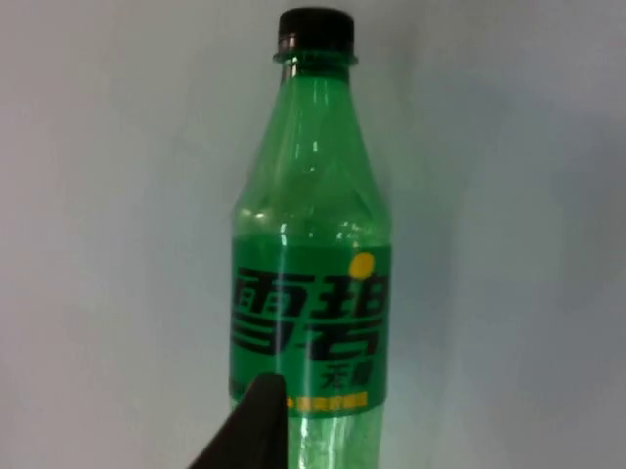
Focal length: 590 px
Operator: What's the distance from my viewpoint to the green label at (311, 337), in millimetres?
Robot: 206 mm
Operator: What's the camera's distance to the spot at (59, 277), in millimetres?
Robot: 271 mm
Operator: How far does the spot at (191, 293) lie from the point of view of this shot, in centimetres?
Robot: 26.8 cm
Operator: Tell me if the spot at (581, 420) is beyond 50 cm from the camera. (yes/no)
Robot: no
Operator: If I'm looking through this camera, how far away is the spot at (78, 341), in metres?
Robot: 0.273 m
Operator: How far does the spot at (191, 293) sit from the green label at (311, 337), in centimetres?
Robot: 8.3 cm
